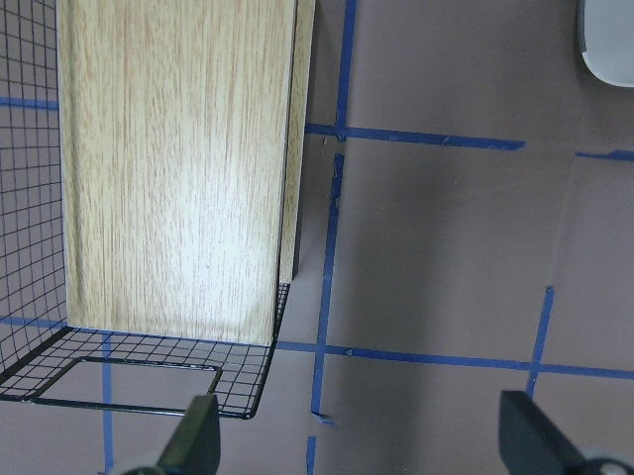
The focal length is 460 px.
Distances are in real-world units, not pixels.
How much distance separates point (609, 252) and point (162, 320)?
17.56 inches

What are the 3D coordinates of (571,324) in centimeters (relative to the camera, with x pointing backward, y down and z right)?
(-49.9, 9.6, 27.2)

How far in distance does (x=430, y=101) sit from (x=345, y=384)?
12.55 inches

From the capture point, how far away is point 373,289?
0.49 meters

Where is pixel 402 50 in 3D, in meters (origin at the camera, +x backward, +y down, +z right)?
(-0.440, -0.179, 0.078)

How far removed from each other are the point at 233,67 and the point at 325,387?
36.5cm

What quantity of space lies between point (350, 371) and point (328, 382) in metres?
0.03

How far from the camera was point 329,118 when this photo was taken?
0.45 metres

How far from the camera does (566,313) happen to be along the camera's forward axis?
49.6cm

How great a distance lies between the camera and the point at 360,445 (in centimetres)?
53.7

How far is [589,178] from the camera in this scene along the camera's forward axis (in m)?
0.46

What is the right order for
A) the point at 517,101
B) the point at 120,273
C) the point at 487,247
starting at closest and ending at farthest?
the point at 120,273, the point at 517,101, the point at 487,247

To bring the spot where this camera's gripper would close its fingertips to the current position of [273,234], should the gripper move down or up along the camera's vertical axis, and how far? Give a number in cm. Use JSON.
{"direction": "up", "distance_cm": 6.1}

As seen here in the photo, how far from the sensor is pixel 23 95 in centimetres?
45.6

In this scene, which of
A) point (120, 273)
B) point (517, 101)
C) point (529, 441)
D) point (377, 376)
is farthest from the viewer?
point (377, 376)

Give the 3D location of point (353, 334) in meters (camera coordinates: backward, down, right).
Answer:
(-0.506, 0.109, 0.035)

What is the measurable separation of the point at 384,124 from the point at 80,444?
510mm

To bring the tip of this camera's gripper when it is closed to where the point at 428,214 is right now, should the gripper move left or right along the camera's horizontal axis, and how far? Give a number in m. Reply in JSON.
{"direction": "right", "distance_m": 0.099}

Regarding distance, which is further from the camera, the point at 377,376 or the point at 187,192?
the point at 377,376

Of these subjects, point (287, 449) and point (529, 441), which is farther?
point (287, 449)

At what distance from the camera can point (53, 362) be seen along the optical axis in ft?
1.67

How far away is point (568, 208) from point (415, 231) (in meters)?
0.16

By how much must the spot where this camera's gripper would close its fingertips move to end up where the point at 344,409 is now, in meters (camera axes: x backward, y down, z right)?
(-0.366, 0.140, 0.014)

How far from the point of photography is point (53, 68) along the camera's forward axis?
450 mm

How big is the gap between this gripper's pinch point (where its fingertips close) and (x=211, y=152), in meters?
0.20

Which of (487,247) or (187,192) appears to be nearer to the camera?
(187,192)

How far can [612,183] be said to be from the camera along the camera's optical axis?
0.46 m
